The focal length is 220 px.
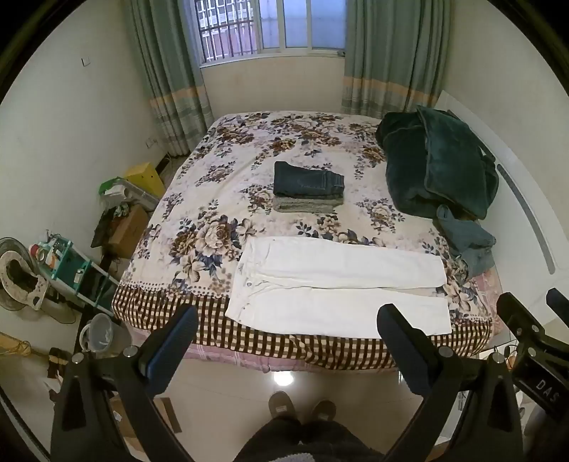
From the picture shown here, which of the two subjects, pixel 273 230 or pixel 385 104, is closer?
pixel 273 230

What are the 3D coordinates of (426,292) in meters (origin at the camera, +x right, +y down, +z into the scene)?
(0.588, 0.229, 0.764)

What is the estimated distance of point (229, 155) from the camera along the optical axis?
128.1cm

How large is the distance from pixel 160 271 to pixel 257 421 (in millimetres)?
918

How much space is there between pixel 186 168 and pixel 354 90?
1.41 metres

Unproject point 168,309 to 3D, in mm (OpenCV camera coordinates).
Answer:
(-482, 298, 789)

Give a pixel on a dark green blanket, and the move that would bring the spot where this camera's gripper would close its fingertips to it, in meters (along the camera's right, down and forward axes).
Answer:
(437, 167), offset (0.691, -0.350, 0.657)

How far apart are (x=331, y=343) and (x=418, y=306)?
14.91 inches

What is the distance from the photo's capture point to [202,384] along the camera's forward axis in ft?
3.21

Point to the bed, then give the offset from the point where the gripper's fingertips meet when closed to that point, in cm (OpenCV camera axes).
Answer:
(199, 213), offset (-42.4, -15.2, 91.0)

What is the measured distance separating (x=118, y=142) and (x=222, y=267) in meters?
1.63

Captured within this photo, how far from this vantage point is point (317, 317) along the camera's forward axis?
2.495 ft

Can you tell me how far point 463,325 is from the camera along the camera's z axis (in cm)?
65.2

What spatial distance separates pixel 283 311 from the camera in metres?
0.78

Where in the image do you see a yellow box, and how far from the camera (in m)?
(144, 178), 1.516 m

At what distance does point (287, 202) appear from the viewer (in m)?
0.93

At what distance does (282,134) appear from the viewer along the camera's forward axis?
1.37 meters

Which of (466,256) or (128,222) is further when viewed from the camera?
(128,222)

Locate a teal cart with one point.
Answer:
(76, 270)

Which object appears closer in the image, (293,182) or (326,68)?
(293,182)

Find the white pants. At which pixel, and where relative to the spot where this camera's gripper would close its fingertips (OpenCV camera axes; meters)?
[338,284], offset (0.203, 0.146, 0.682)

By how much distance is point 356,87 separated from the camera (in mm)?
1403
